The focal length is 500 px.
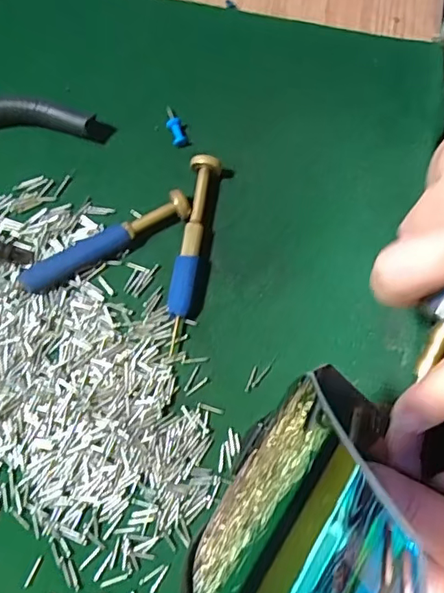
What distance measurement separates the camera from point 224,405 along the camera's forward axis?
0.23m

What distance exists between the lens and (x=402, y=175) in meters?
0.26

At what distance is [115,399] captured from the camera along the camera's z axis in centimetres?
22.7

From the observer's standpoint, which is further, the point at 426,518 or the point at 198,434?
the point at 198,434

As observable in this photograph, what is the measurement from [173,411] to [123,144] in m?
0.14

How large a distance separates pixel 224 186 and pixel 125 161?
53mm

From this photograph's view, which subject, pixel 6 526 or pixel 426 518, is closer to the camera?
pixel 426 518

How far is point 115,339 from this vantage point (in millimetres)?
234

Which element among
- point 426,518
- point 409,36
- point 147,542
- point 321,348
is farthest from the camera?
point 409,36

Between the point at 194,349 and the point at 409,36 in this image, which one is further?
the point at 409,36

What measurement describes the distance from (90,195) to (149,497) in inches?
5.78

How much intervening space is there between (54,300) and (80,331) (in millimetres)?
20

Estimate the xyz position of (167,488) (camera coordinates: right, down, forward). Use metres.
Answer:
(-0.024, 0.084, 0.219)

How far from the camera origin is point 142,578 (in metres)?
0.21

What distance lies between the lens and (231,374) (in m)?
0.23

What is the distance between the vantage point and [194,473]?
22.1 cm

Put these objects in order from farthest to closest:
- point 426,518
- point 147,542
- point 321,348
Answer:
point 321,348 → point 147,542 → point 426,518

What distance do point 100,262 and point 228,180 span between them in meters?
0.08

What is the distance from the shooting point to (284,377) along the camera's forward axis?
0.23 m

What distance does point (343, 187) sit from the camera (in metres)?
0.26

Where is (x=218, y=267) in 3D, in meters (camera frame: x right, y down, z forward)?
(-0.002, -0.014, 0.246)

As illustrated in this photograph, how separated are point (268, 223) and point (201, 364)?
0.08 metres

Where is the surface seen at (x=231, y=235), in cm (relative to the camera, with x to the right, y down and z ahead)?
(0.5, -3.0, 25.0)
